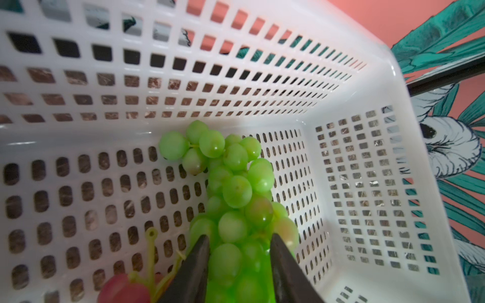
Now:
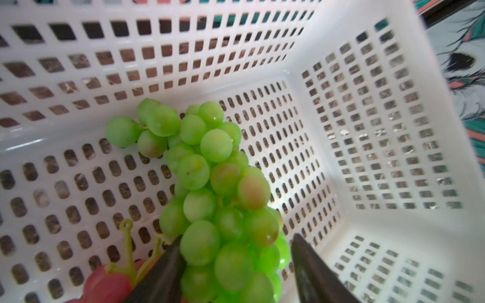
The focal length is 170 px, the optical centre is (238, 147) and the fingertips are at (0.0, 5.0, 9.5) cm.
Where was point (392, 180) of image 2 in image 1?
[383, 238]
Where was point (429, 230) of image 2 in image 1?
[411, 288]
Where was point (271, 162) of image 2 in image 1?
[282, 200]
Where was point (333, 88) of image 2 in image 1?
[340, 146]
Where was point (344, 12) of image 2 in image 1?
[360, 92]
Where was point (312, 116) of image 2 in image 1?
[319, 165]
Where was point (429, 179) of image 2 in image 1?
[414, 243]
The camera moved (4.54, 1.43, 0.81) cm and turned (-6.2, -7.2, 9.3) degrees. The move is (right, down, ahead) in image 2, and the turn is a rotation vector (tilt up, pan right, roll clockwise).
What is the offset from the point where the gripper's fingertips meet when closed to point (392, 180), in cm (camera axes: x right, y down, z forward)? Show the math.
Same point in image 1: (383, 238)
Lens distortion: small
With the camera's turn undone = (383, 238) rotated by (6.2, 7.2, -9.3) degrees = (429, 198)
Parallax in x = 429 - 392 = 37 px
Pixels from centre = 429 - 238 = 191 px
Depth = (focal length × move right - pixels from centre × move ahead) / parallax = (170 × 4.54 - 191 × 0.81) / 37 = (771.8 - 154.71) / 37 = 617.09 / 37 = 16.7 cm
Right of the camera ≈ 15.2 cm
Down from the camera ≈ 3.1 cm
From the fingertips = (right, down, depth) - fingertips = (15.2, 3.1, 16.7) - (0.0, 5.0, 9.5) = (15.2, -1.9, 7.2) cm
Would closing now pinch that exact spot? no
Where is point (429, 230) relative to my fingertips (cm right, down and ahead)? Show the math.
Same point in image 1: (411, 288)
Lens distortion: small
With the camera's turn undone = (411, 288) rotated by (6.2, 7.2, -9.3) degrees = (466, 245)
Parallax in x = 466 - 429 = 37 px
Pixels from centre = 466 - 238 = 228 px
Depth = (focal length × move right - pixels from centre × move ahead) / parallax = (170 × 4.54 - 228 × 0.81) / 37 = (771.8 - 184.68) / 37 = 587.12 / 37 = 15.9 cm
Right of the camera ≈ 17.9 cm
Down from the camera ≈ 7.3 cm
From the fingertips = (right, down, depth) - fingertips = (17.9, 7.3, 15.9) - (0.0, 5.0, 9.5) = (17.9, 2.3, 6.4) cm
Would closing now pinch that exact spot? no
